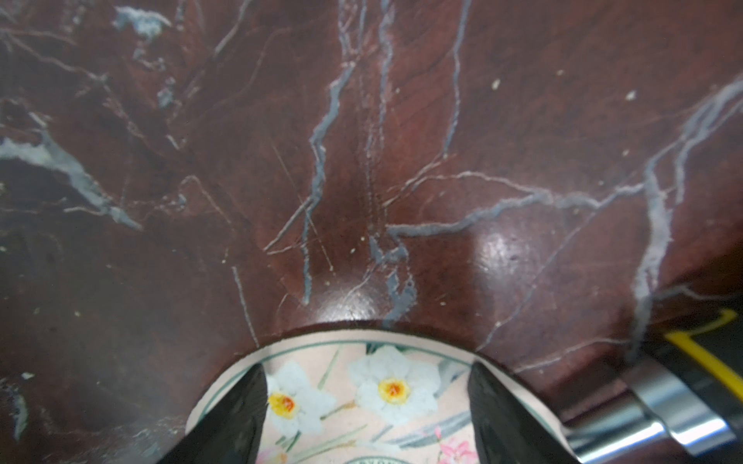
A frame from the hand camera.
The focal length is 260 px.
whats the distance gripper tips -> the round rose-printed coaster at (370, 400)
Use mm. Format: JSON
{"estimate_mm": 14}
